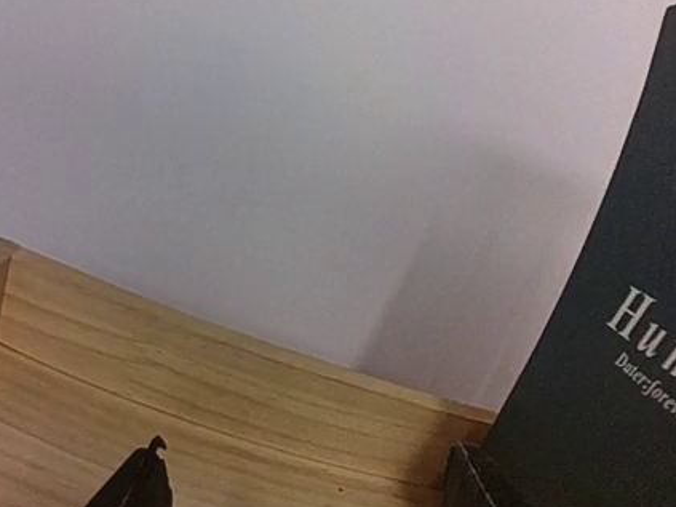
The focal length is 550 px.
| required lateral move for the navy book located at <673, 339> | right |
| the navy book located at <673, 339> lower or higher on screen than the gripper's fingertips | higher |
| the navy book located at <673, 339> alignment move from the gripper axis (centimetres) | right by 12, down by 2 |
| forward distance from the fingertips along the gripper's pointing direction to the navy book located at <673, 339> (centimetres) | 5 |
